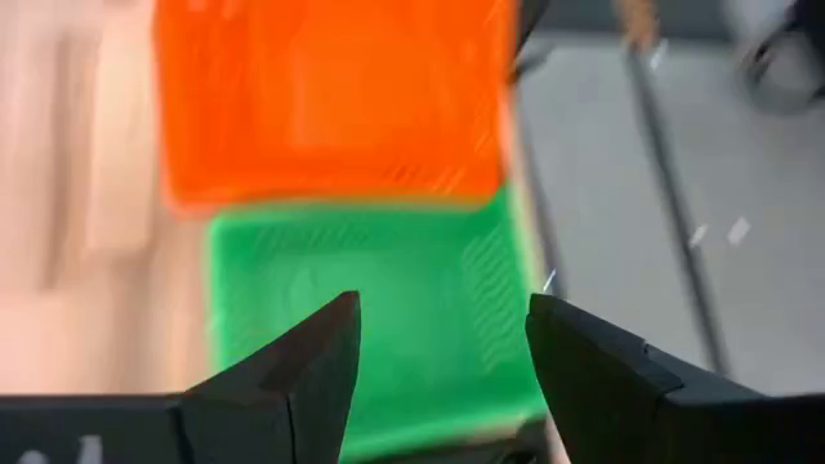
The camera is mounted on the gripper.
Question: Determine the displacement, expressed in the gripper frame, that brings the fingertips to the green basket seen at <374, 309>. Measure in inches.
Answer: left 1.3 inches; down 3.2 inches; forward 5.3 inches

